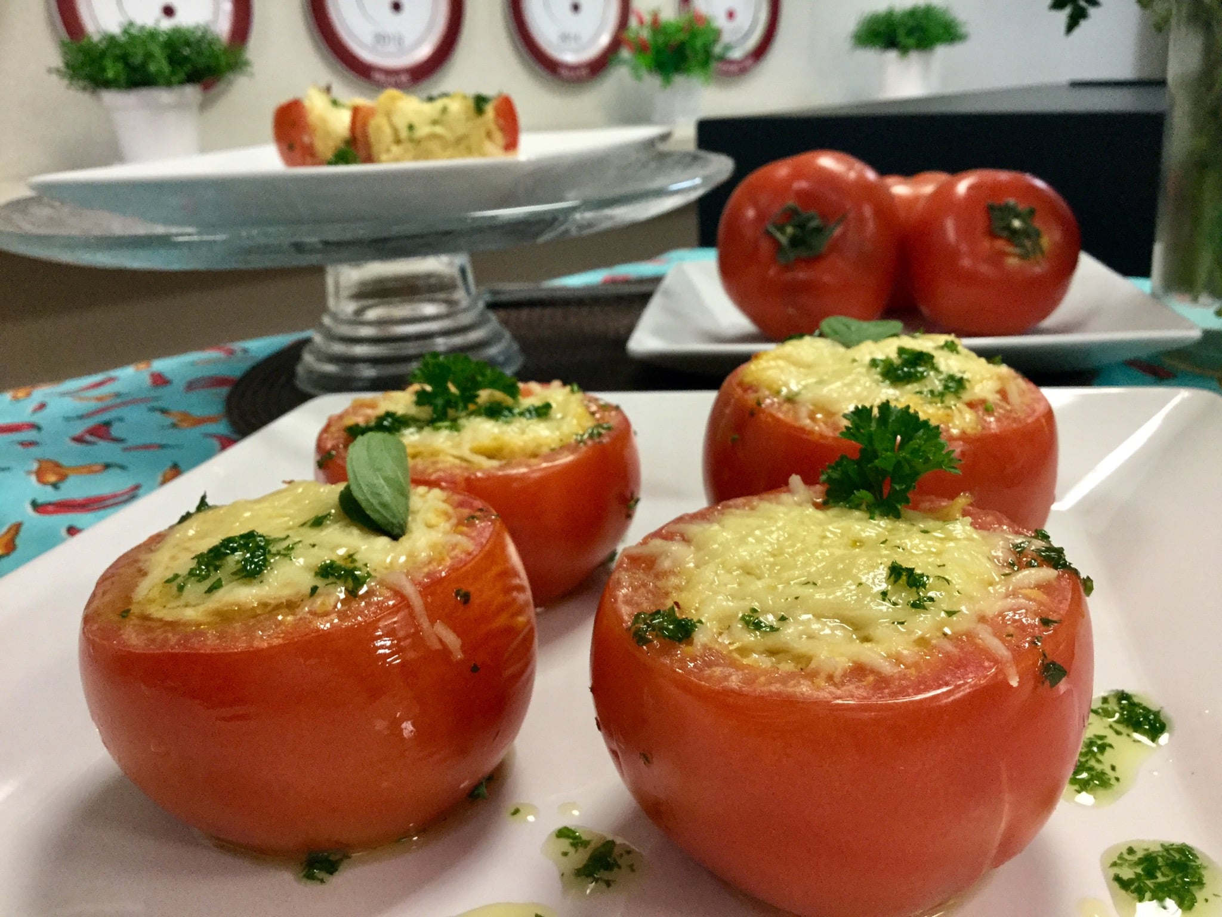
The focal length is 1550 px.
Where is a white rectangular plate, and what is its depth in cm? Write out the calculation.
Pixel: (342, 185)
Opposite edges: (34, 190), (665, 131)
Span in the image = sqrt((665 - 34)^2 + (190 - 131)^2) = 634 px
Physical span ≈ 23.4 cm
Depth = focal length * physical span / span in the image = 1550 * 23.4 / 634 = 57.2 cm
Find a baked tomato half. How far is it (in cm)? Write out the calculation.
Pixel: (312, 665)
Opposite edges: (85, 691), (531, 643)
Span in the image = sqrt((531 - 85)^2 + (691 - 643)^2) = 449 px
Physical span ≈ 9.1 cm
Depth = focal length * physical span / span in the image = 1550 * 9.1 / 449 = 31.4 cm
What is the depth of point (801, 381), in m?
0.416
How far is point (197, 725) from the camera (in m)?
0.309
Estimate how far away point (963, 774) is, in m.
0.287
